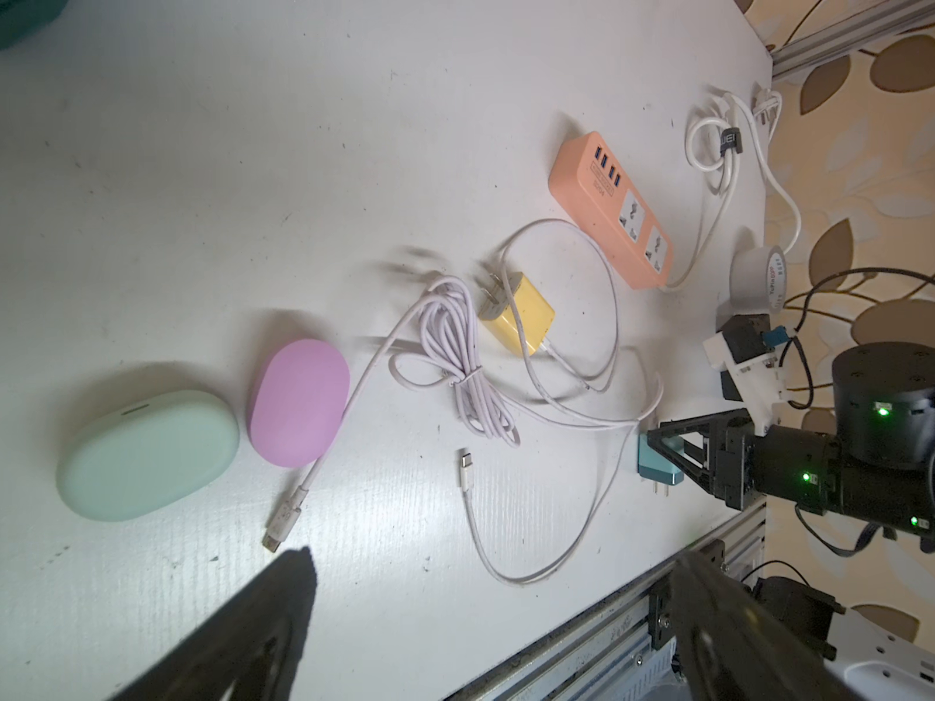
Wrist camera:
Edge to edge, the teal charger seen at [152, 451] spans 39 mm.
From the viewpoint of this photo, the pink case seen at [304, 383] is 189 mm away.
